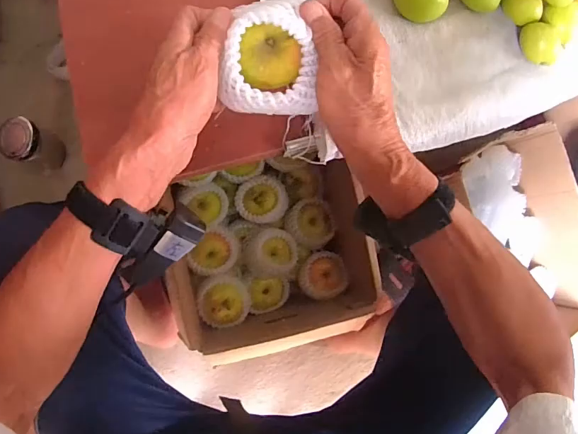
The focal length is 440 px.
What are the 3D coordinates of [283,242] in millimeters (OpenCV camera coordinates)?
(-8, 42, 712)

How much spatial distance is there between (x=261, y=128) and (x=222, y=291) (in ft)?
0.985

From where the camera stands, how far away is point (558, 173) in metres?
0.723

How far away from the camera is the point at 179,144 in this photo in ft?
0.963

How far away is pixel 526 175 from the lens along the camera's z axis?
822 mm

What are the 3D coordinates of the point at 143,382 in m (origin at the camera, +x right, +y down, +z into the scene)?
(-0.150, 0.181, 0.425)

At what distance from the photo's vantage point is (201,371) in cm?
79.5

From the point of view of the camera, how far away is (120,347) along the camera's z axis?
0.406 meters

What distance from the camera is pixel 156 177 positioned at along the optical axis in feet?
0.952

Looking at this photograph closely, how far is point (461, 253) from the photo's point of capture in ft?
1.036

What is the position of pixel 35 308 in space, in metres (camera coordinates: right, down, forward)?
(-0.181, 0.070, 0.273)

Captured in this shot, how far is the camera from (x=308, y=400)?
0.859 meters

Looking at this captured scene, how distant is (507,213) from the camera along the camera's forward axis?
81.4 centimetres

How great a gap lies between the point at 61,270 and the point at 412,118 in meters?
0.366

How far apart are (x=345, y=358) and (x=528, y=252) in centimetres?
46.8
